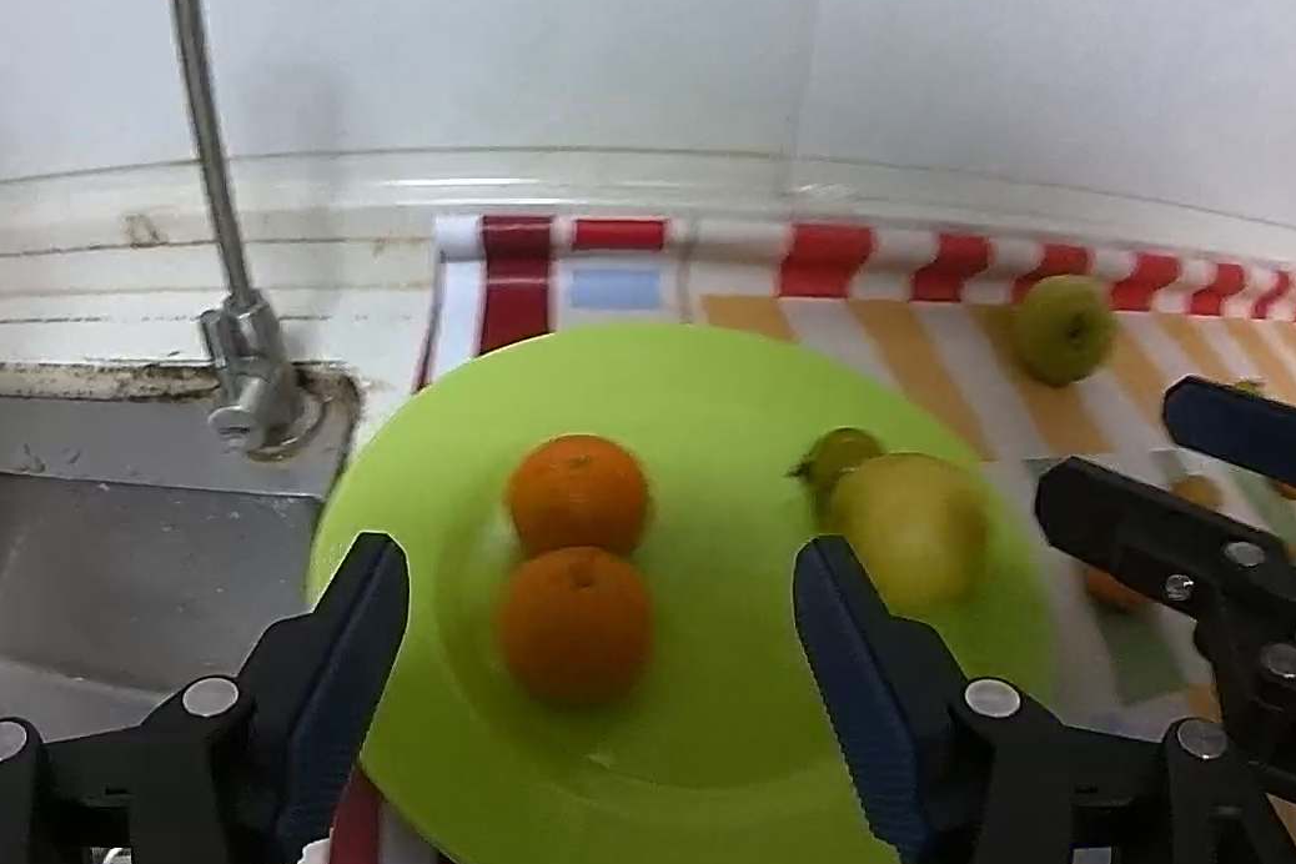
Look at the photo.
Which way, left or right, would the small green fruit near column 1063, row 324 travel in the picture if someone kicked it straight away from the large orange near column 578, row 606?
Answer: right
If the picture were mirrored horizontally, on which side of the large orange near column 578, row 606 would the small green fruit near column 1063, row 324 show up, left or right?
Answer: left
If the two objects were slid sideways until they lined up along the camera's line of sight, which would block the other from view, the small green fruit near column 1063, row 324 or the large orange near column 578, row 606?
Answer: the large orange
